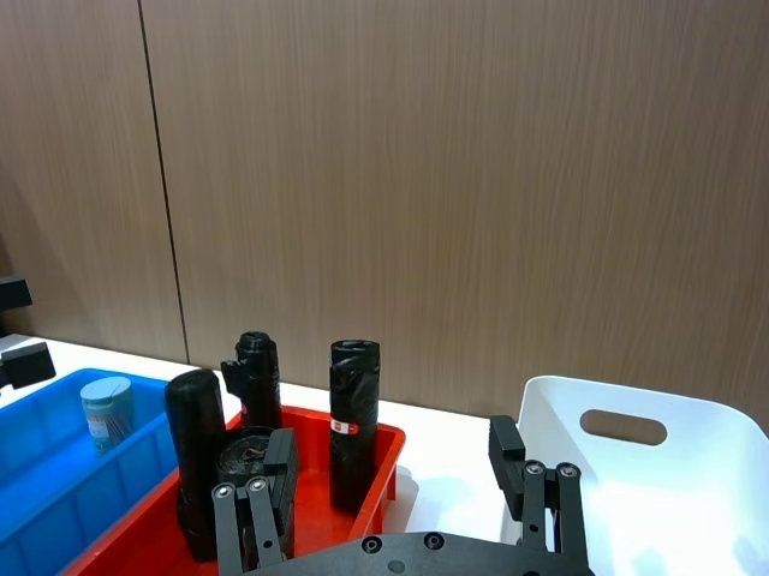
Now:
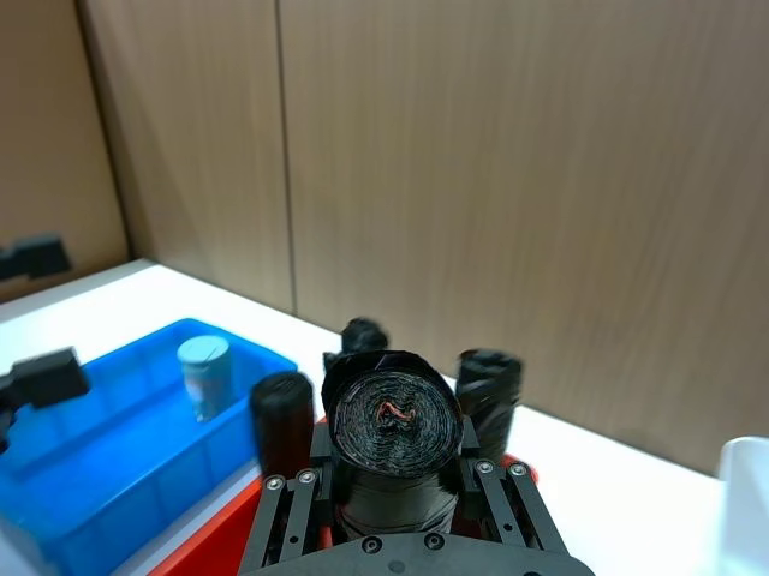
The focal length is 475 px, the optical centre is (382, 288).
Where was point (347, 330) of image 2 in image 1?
[240, 343]
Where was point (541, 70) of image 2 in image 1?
[369, 137]
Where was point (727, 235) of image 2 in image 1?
[509, 242]
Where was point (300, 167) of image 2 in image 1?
[184, 226]
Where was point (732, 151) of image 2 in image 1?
[500, 185]
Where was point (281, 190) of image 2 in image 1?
[167, 248]
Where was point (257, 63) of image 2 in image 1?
[138, 140]
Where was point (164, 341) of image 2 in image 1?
[61, 391]
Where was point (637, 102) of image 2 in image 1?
[436, 156]
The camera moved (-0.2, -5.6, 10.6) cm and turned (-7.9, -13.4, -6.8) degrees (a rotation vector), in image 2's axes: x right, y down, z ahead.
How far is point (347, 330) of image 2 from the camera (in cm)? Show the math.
Match in image 1: (240, 343)
Lens distortion: small
Without the rotation = (240, 343) rotated by (7.9, 13.4, 6.8) degrees = (354, 266)
Parallax in y = 266 − 330 = -64 px
Pixels from centre = 266 − 288 = -22 px
Depth = (focal length × move down − pixels from centre × move ahead) ÷ parallax = (475 × (-5.6) − (-22) × 10.6) ÷ (-64) = (-2660 − (-233.2)) ÷ (-64) = -2426.8 ÷ (-64) = 37.9 cm
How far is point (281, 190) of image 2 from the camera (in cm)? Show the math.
Match in image 1: (167, 248)
Lens distortion: small
Without the rotation = (167, 248) rotated by (7.9, 13.4, 6.8) degrees = (296, 168)
Parallax in y = 168 − 190 = -22 px
Pixels from centre = 168 − 288 = -120 px
Depth = (focal length × move down − pixels from centre × move ahead) ÷ parallax = (475 × (-5.6) − (-120) × 10.6) ÷ (-22) = (-2660 − (-1272)) ÷ (-22) = -1388 ÷ (-22) = 63.1 cm
